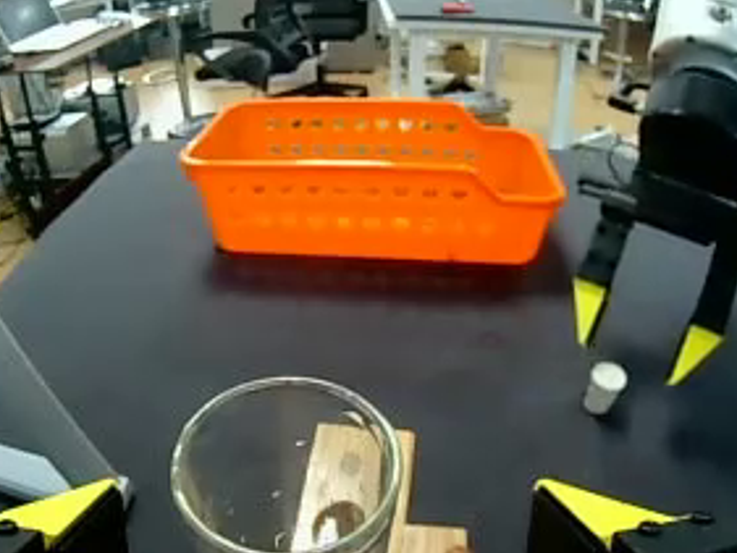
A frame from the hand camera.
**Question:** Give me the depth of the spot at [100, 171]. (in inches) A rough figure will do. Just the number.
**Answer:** 93

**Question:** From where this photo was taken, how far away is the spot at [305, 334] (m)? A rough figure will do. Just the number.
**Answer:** 0.37

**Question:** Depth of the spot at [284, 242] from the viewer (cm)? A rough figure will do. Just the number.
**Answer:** 44

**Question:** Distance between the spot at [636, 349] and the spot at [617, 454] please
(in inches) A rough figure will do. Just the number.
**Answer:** 4

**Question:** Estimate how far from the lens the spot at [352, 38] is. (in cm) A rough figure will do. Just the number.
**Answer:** 283

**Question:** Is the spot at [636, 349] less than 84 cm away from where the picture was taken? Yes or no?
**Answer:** yes

